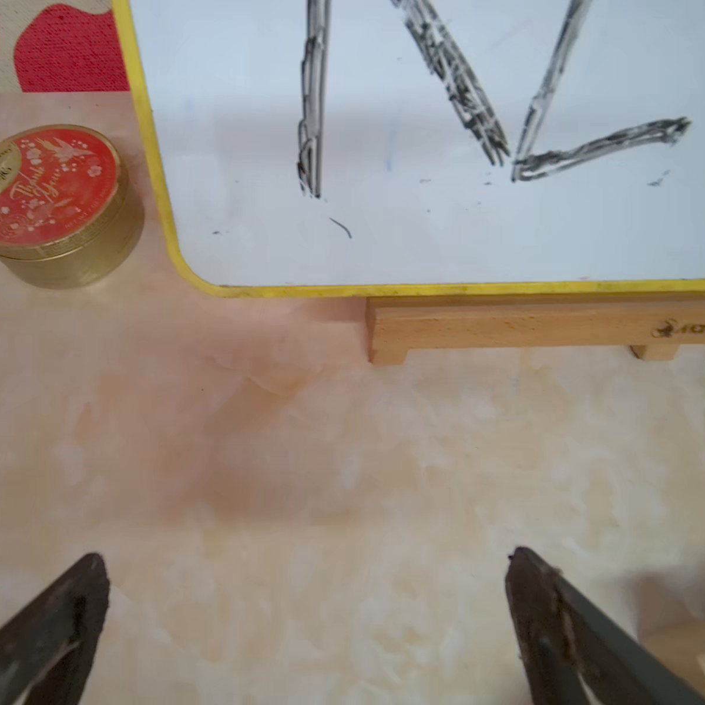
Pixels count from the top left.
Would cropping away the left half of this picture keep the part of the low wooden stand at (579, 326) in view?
Yes

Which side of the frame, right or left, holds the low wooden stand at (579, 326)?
Right

